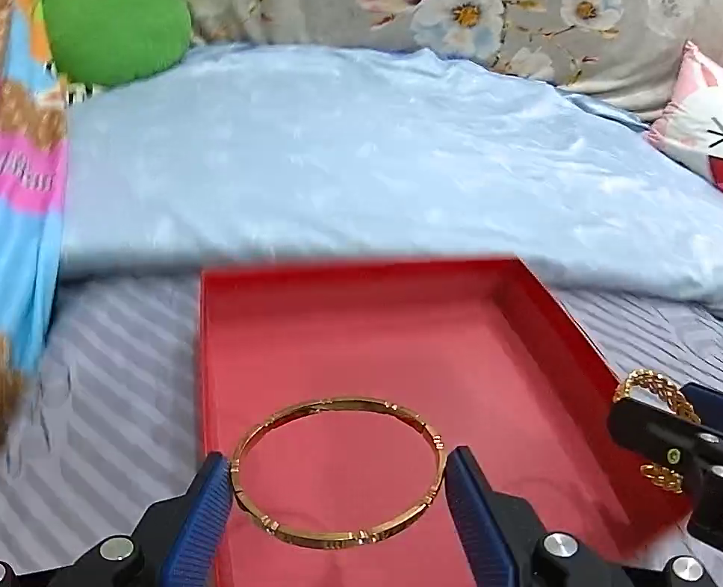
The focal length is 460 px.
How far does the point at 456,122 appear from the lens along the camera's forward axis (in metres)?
0.671

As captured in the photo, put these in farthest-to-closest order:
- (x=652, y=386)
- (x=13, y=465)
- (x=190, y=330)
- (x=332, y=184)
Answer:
(x=332, y=184)
(x=190, y=330)
(x=13, y=465)
(x=652, y=386)

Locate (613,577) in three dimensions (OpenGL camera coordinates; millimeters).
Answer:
(47, -49, -62)

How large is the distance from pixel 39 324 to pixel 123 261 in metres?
0.085

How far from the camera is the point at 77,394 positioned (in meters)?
0.249

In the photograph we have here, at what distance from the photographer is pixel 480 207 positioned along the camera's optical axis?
0.442 m

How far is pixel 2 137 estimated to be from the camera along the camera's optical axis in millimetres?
365

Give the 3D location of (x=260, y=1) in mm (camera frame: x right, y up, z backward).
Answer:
(-210, 652, -849)

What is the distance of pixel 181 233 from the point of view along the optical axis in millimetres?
336

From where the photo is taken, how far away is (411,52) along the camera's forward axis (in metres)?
0.978

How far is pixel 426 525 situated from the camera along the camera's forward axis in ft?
0.711

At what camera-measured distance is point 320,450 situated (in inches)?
9.72

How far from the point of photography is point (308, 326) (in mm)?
324

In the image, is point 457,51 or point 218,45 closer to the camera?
point 218,45

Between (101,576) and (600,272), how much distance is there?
43.8 cm

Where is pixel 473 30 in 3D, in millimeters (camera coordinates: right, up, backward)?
(271, 630, -947)

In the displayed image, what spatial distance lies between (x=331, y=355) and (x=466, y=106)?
646 mm

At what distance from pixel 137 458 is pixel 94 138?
440mm

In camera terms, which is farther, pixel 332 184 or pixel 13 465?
pixel 332 184

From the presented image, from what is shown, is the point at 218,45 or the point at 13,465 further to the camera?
the point at 218,45

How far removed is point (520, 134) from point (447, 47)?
1.470 feet

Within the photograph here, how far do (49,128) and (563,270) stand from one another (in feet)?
1.897

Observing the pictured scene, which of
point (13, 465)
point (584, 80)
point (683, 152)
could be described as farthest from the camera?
point (584, 80)
